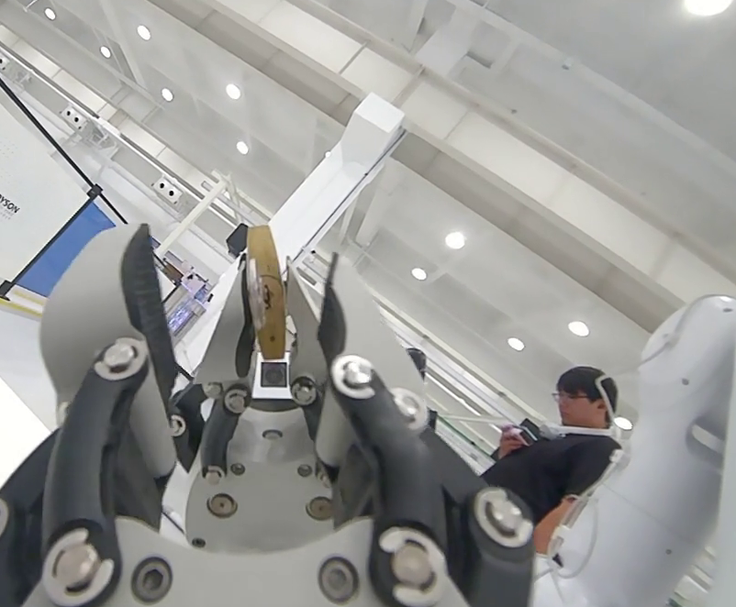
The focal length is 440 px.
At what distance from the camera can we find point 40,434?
0.536 meters

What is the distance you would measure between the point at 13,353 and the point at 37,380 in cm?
23.7

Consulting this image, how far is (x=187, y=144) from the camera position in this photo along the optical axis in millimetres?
6185

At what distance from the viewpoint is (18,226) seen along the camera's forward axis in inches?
101.18

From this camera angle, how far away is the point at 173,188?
5.974 m

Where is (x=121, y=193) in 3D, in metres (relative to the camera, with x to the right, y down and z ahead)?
(-3.568, -1.619, 5.769)

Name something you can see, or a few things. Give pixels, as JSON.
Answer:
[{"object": "padlock", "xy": [262, 295]}]

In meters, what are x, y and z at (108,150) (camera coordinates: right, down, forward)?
(-3.813, -2.287, 5.764)

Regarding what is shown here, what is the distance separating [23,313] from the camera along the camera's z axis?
285.5cm

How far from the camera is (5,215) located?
2.413 m

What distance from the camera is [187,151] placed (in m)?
6.180

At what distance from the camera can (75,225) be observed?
10.113 ft

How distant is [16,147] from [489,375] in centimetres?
657.2
